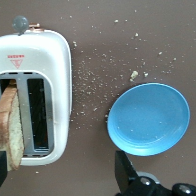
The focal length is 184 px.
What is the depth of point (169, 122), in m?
0.46
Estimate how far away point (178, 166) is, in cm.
51.3
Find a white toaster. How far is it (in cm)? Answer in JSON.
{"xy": [55, 60], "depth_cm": 26.1}
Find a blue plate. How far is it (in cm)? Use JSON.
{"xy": [148, 118], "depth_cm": 46.1}
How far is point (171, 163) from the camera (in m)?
0.51
